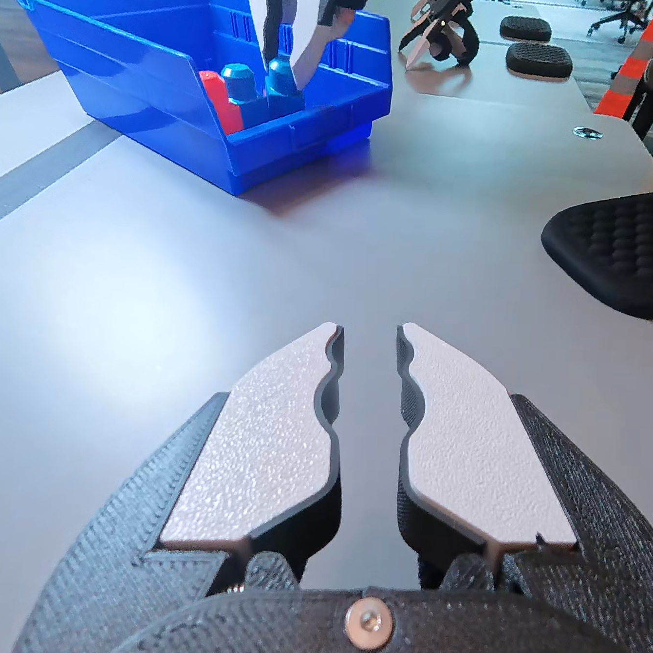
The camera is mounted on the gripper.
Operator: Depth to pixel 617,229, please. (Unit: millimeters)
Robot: 286 millimeters from the camera.
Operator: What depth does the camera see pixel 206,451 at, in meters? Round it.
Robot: Depth: 0.08 meters.
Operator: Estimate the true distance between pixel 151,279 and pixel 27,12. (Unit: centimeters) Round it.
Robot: I'd say 33 centimeters.
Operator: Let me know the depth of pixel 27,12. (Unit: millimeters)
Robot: Depth: 425 millimeters.
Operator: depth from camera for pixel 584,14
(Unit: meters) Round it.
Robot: That's 4.76 meters.
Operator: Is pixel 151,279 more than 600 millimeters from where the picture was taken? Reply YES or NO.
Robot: NO
